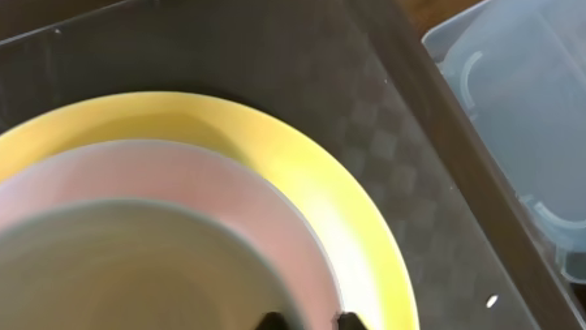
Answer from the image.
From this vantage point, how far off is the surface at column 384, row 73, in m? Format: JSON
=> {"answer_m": 0.206}
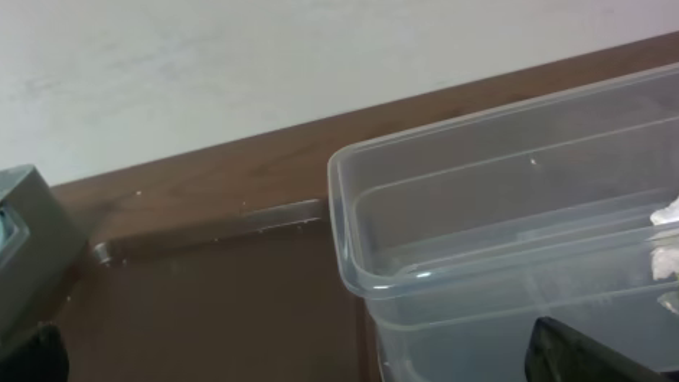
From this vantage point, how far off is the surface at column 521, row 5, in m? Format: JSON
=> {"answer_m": 0.563}
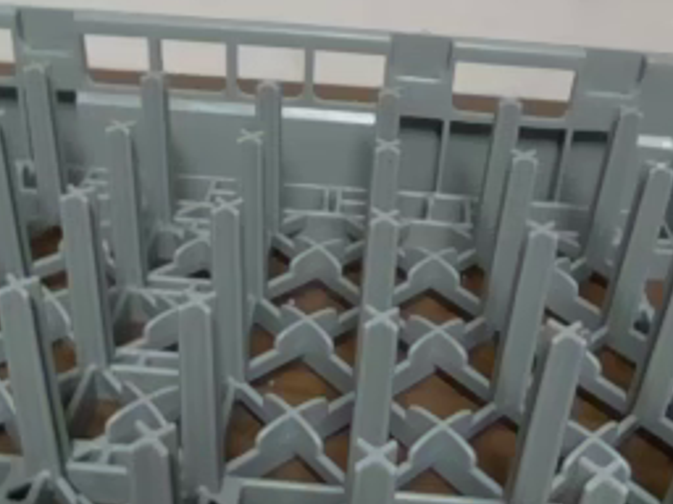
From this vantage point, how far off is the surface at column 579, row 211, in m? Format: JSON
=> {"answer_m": 0.451}
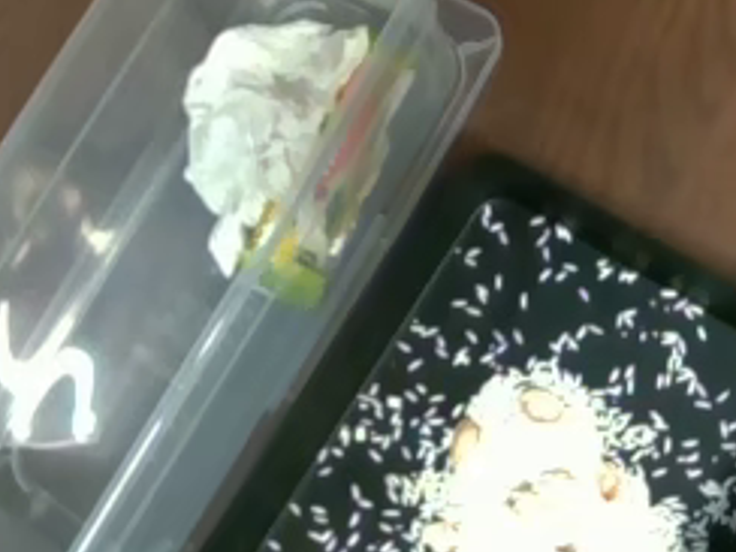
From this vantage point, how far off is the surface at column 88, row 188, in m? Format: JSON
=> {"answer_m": 0.476}
